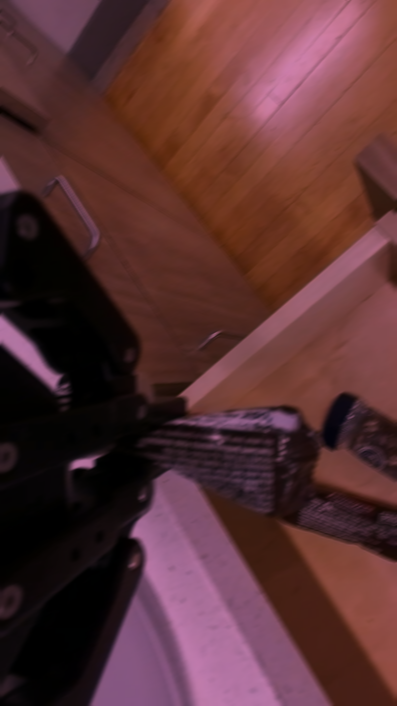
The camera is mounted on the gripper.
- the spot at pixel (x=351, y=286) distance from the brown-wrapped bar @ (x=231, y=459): 8 inches
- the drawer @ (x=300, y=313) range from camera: 10 inches
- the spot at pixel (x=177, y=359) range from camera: 17 inches
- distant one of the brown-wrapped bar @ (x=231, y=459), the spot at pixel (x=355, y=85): the spot at pixel (x=355, y=85)
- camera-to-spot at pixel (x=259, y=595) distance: 9 inches
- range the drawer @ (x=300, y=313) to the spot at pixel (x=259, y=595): 7 inches
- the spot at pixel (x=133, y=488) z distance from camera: 5 inches
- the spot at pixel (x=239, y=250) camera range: 47 inches
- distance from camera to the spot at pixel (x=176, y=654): 9 inches
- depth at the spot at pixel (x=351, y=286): 11 inches
